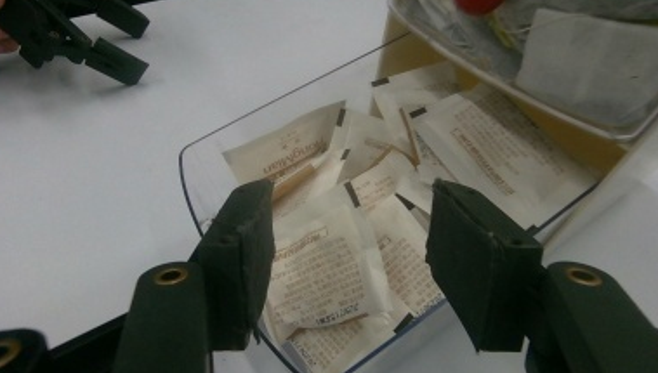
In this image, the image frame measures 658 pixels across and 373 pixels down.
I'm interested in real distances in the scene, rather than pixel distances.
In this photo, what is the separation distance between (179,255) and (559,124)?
19.0 centimetres

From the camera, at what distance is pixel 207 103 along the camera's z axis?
0.949 ft

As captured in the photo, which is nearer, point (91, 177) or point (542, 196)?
point (542, 196)

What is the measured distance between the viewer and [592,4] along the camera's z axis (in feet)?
0.35

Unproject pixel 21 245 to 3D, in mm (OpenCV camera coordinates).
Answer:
(-167, 32, 199)

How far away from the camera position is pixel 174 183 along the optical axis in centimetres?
23.4

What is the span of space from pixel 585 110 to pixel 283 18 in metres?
0.33

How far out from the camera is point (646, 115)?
11.5cm

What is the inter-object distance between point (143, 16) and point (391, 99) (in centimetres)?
27.3

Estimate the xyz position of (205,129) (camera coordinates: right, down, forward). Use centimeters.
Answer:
(-8.9, -4.1, 26.9)

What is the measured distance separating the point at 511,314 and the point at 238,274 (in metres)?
0.05

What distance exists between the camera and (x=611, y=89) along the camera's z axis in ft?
0.38

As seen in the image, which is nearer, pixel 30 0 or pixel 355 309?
pixel 355 309

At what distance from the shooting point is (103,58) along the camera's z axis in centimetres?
27.1

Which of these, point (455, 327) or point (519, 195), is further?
point (455, 327)

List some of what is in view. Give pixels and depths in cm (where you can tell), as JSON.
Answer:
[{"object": "clear drawer", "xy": [202, 160]}, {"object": "paper sachet", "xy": [323, 268], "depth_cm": 14.7}]

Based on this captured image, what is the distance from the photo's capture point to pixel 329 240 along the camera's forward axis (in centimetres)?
14.6

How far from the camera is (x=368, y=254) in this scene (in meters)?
0.14
